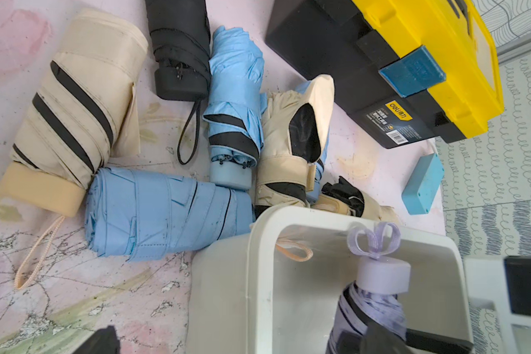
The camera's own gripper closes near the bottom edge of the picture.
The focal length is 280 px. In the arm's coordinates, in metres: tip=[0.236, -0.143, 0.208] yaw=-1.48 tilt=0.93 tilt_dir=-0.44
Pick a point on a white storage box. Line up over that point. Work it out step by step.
White storage box: at (264, 300)
Where the gripper would land: (117, 303)
Error right in the image ≈ 0.047 m
Error up in the image ≈ 0.009 m
Image right, in the arm's axes = (cos(yaw), sin(yaw)) = (cos(-1.48), sin(-1.48)) = (0.091, -0.996)
Image up, in the arm's axes = (-sin(yaw), cos(yaw)) = (0.996, 0.091)
Move = error right × image right + error up × image up = 0.047 × (0.091, -0.996) + 0.009 × (0.996, 0.091) = (0.013, -0.046) m
Target = tip + move = (0.236, -0.143) + (0.013, -0.046) = (0.249, -0.189) m
Length of the move = √(0.013² + (-0.046)²) = 0.048 m
Lined up before moving (within 0.02 m)? 0.048 ≥ 0.02, so no
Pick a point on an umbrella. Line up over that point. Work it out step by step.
Umbrella: at (231, 115)
Where the gripper would land: (117, 303)
Error right in the image ≈ 0.081 m
Error up in the image ≈ 0.171 m
Image right, in the arm's axes = (cos(yaw), sin(yaw)) = (cos(-1.48), sin(-1.48)) = (0.091, -0.996)
Image up, in the arm's axes = (-sin(yaw), cos(yaw)) = (0.996, 0.091)
Move = error right × image right + error up × image up = 0.081 × (0.091, -0.996) + 0.171 × (0.996, 0.091) = (0.178, -0.065) m
Target = tip + move = (0.236, -0.143) + (0.178, -0.065) = (0.414, -0.208) m
Length of the move = √(0.178² + (-0.065)²) = 0.189 m
Lined up before moving (within 0.02 m)? 0.189 ≥ 0.02, so no
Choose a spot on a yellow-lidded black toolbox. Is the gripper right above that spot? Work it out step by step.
Yellow-lidded black toolbox: at (376, 20)
Where the gripper would land: (117, 303)
Error right in the image ≈ 0.216 m
Error up in the image ≈ 0.285 m
Image right, in the arm's axes = (cos(yaw), sin(yaw)) = (cos(-1.48), sin(-1.48)) = (0.091, -0.996)
Image up, in the arm's axes = (-sin(yaw), cos(yaw)) = (0.996, 0.091)
Move = error right × image right + error up × image up = 0.216 × (0.091, -0.996) + 0.285 × (0.996, 0.091) = (0.304, -0.189) m
Target = tip + move = (0.236, -0.143) + (0.304, -0.189) = (0.540, -0.332) m
Length of the move = √(0.304² + (-0.189)²) = 0.358 m
Lined up (within 0.02 m)? 0.358 ≥ 0.02, so no
